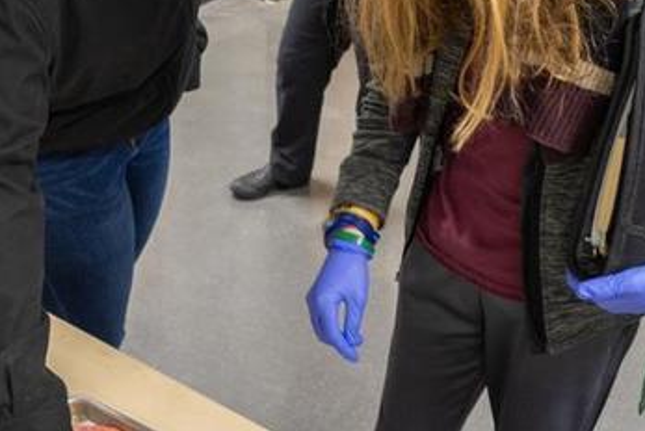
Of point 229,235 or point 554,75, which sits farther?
point 229,235

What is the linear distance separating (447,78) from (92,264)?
0.55m

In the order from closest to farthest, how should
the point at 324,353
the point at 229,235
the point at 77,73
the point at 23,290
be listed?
the point at 23,290, the point at 77,73, the point at 324,353, the point at 229,235

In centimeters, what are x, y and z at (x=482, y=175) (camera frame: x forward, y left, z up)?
(103, -18, 5)

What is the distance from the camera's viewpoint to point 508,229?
41.1 inches

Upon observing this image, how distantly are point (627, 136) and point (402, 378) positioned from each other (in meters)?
0.49

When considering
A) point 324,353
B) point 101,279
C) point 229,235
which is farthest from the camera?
point 229,235

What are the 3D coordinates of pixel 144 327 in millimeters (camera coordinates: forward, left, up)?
(2136, 409, -254)

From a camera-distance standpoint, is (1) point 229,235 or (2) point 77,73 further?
(1) point 229,235

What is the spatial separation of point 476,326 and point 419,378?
0.13 meters

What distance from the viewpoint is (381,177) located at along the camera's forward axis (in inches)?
45.2

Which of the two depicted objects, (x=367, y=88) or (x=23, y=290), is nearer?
(x=23, y=290)

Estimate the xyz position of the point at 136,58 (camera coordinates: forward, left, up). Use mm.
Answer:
(1062, 218, 185)

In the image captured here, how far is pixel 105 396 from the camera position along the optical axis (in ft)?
3.28

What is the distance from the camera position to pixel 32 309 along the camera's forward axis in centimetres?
85

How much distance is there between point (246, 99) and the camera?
3.07 meters

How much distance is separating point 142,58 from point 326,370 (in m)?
1.11

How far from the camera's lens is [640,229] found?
3.00ft

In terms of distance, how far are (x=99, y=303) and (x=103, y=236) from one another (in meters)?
0.12

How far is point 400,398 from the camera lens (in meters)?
1.25

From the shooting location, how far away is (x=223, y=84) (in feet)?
10.3

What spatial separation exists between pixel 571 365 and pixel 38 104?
0.67 meters

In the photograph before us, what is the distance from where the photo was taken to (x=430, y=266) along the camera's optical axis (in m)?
1.14
